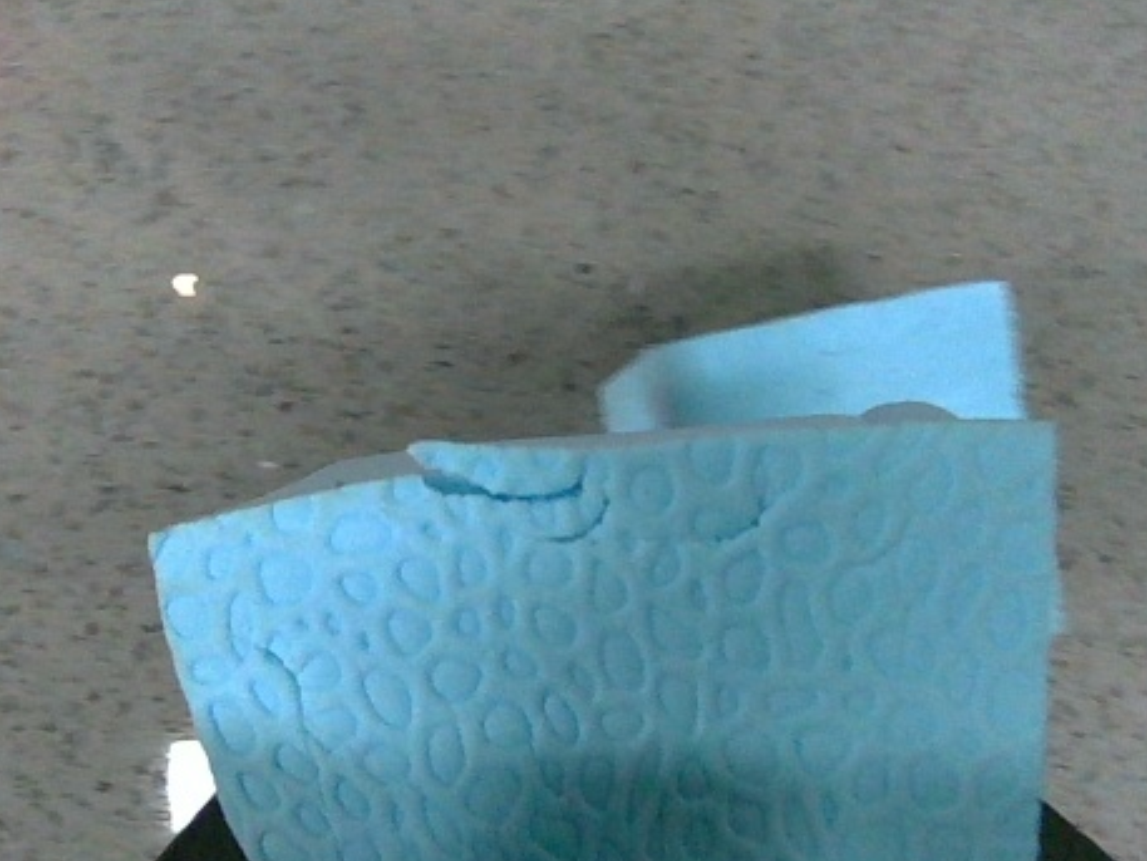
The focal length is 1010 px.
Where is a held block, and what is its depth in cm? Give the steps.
Location: (631, 714)
Edges: (212, 755), (1042, 755)
Apparent size = 1042 - 212 = 830 px
Real size ≈ 5.6 cm
Depth = focal length · real size / apparent size = 1010 · 5.6 / 830 = 6.8 cm
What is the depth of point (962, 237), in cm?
22.5
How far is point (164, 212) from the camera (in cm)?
21.3
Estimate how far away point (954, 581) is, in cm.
6.5
